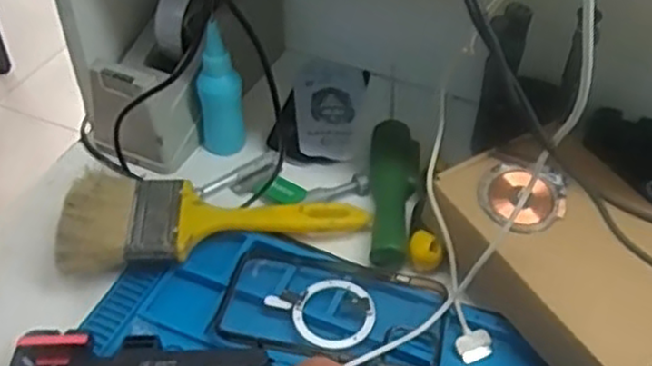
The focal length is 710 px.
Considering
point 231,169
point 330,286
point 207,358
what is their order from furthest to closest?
point 231,169
point 330,286
point 207,358

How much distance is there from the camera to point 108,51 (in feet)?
1.969

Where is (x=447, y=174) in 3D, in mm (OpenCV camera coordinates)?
(86, -6, 504)

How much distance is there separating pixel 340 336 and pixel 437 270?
96 millimetres

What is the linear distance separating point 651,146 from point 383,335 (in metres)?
0.291

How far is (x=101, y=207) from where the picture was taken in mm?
536

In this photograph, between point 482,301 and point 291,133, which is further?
point 291,133

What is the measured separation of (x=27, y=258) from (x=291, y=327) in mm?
206

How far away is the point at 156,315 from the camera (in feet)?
1.652

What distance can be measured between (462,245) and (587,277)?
8.4 centimetres

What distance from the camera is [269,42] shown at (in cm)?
70.9

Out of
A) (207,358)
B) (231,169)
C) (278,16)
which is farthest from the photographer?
(278,16)

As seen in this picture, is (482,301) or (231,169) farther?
(231,169)

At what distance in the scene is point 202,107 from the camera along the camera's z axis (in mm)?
602

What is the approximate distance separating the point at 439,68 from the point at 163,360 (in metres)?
0.375

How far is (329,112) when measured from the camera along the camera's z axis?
2.170 feet

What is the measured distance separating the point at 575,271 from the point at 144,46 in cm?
39.3

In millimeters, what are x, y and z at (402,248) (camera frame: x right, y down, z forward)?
(58, 49, 536)

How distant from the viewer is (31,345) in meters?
0.466

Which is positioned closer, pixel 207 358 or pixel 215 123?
pixel 207 358

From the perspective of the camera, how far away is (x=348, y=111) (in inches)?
26.24

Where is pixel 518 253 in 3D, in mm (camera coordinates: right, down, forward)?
(125, 46, 462)

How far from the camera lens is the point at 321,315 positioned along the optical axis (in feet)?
1.618
